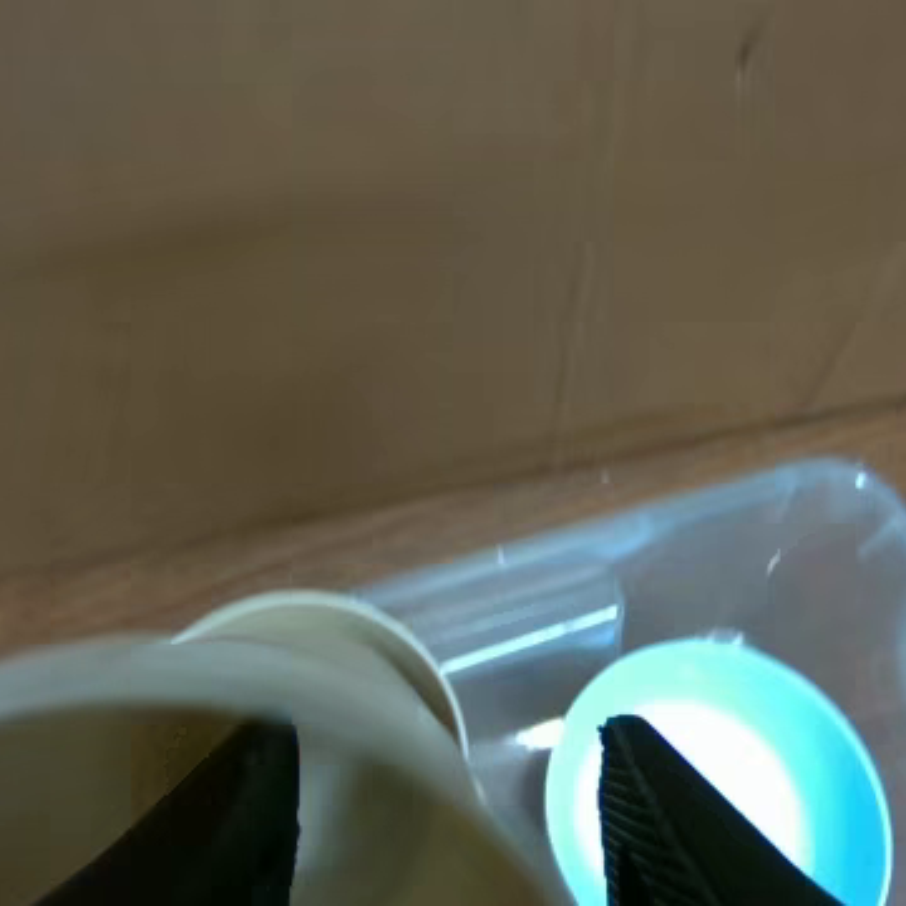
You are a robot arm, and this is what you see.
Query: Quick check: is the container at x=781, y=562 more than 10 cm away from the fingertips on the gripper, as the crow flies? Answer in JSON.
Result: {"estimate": true}
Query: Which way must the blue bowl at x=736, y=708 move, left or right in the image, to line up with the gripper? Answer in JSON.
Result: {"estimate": "left"}
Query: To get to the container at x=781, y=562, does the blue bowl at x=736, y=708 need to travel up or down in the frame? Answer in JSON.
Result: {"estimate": "up"}
